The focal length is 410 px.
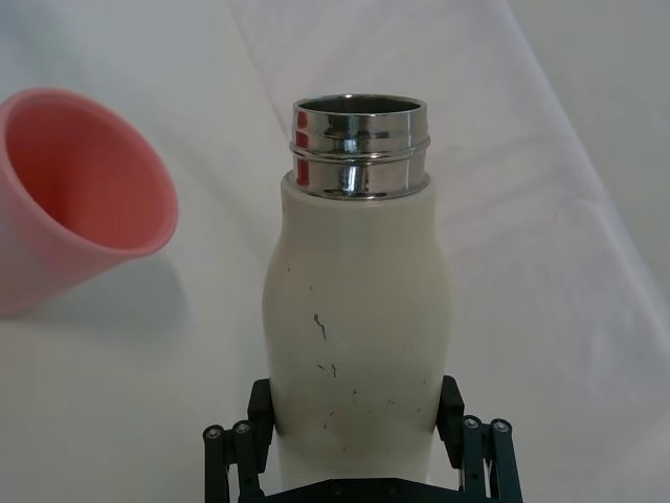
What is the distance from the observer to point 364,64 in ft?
1.668

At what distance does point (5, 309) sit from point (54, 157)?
6.8cm

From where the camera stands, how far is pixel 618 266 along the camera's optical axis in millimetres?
410

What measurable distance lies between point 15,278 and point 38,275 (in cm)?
1.0

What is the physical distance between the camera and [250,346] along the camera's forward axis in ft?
1.040

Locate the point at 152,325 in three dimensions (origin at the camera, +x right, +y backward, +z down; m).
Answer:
(-0.112, -0.246, 0.040)

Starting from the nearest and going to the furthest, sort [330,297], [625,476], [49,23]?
[330,297]
[49,23]
[625,476]

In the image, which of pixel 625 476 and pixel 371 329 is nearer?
pixel 371 329

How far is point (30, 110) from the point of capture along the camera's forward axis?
14.3cm

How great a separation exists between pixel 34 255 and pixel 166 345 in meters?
0.125

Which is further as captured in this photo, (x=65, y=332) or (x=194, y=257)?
(x=194, y=257)

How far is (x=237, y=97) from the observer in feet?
1.627

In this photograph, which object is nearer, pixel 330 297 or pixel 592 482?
pixel 330 297

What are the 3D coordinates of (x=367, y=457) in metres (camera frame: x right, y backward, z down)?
(0.010, -0.142, 0.069)

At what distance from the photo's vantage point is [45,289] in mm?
160

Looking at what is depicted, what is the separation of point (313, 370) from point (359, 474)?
4.7 centimetres

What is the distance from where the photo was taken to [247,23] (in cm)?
57.9

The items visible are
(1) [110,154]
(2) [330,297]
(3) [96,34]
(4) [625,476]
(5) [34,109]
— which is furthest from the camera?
(4) [625,476]

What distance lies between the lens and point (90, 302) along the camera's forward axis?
0.719 feet

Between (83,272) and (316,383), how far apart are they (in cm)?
9.6

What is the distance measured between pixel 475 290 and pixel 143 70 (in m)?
0.396

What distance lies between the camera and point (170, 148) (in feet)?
1.114

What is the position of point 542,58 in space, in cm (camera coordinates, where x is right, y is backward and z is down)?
(23.2, -46.5, -22.8)
